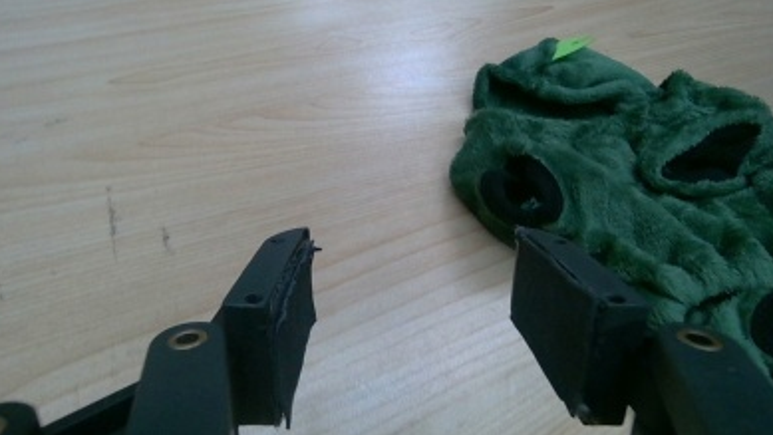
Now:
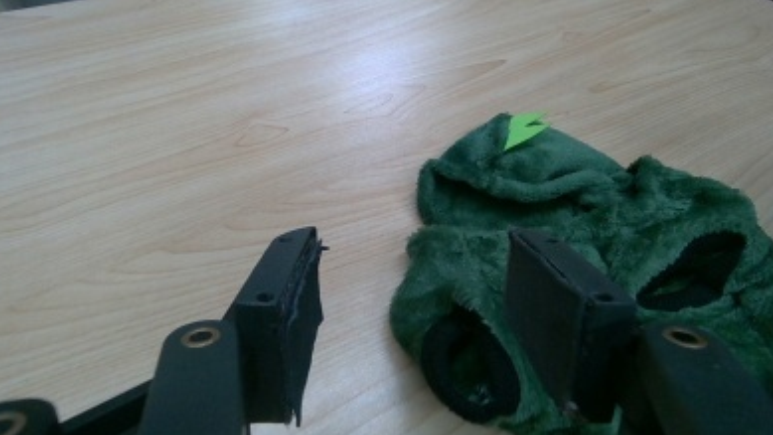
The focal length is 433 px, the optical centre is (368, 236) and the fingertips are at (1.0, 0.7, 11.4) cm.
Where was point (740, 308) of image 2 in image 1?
[751, 187]
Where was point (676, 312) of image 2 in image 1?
[695, 184]
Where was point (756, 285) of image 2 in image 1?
[766, 165]
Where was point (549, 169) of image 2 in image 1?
[590, 77]
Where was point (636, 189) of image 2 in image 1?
[667, 96]
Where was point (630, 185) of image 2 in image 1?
[661, 97]
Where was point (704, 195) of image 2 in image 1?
[727, 103]
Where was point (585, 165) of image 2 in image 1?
[622, 76]
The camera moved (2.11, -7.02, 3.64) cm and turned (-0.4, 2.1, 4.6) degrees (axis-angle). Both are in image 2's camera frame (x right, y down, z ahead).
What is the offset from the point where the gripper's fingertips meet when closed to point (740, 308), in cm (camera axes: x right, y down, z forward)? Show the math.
Match in image 1: (751, 187)
Lens distortion: small
With the camera's turn undone = (751, 187) rotated by (0.4, -2.1, -4.6) degrees = (719, 156)
Disparity in y = 156 - 308 = -152 px
Pixels from centre = 156 - 236 = -80 px
Depth = (focal length * move down - pixels from centre * move ahead) / disparity = (433 * (-7.02) - (-80) * 3.64) / (-152) = (-3039.66 - (-291.2)) / (-152) = -2748.46 / (-152) = 18.1 cm
Right of the camera: about 15.7 cm
Down from the camera: about 3.1 cm
Offset = (right, down, depth) - fingertips = (15.7, 3.1, 18.1) - (1.0, 0.7, 11.4) = (14.7, 2.4, 6.7) cm
Between the fingers? no
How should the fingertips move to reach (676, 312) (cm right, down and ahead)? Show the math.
Match in image 1: (695, 184)
Lens distortion: small
With the camera's turn undone = (695, 184) rotated by (0.4, -2.1, -4.6) degrees = (666, 158)
Disparity in y = 158 - 312 = -154 px
Pixels from centre = 158 - 236 = -78 px
Depth = (focal length * move down - pixels from centre * move ahead) / disparity = (433 * (-7.02) - (-78) * 3.64) / (-154) = (-3039.66 - (-283.92)) / (-154) = -2755.74 / (-154) = 17.9 cm
Right of the camera: about 12.9 cm
Down from the camera: about 3.2 cm
Offset = (right, down, depth) - fingertips = (12.9, 3.2, 17.9) - (1.0, 0.7, 11.4) = (11.9, 2.5, 6.5) cm
Between the fingers? no
